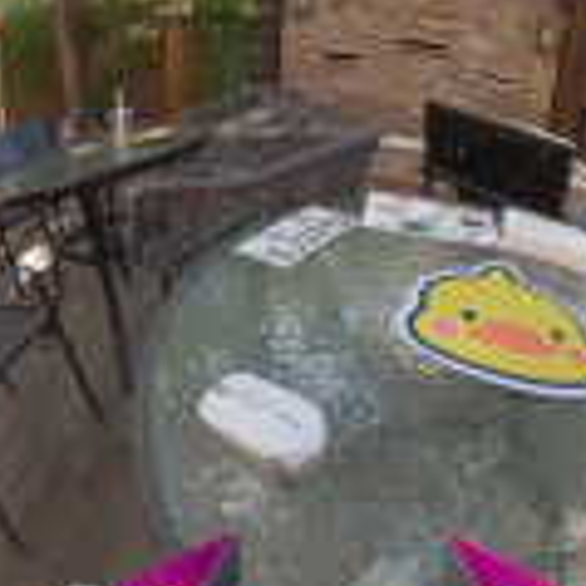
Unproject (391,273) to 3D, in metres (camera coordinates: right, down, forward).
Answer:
(0.113, -0.025, 0.495)

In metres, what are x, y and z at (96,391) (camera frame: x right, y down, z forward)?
(-0.670, 0.297, 1.317)

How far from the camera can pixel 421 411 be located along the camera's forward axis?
317 mm

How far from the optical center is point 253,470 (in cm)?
27.3

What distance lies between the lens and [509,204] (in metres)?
1.074

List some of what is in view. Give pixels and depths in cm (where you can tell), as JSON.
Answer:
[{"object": "brick wall", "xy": [430, 22], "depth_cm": 322.7}, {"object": "yellow duck-shaped mat", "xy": [509, 327], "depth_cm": 41.0}, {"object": "white computer mouse", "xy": [263, 421], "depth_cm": 28.6}, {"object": "round glass table", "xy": [529, 499]}]

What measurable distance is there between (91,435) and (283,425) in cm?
111.6

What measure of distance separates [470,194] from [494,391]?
3.251 ft

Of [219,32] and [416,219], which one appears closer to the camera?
[416,219]

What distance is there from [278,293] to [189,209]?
53.4cm

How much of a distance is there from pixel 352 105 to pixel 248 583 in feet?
13.826

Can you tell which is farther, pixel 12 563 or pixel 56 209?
pixel 56 209

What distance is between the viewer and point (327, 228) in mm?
586

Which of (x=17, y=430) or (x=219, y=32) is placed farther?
(x=219, y=32)

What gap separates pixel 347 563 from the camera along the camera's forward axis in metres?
0.213

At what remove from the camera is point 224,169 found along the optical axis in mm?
1917

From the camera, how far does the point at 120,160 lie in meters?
1.048

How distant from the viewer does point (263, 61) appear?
3.566 meters
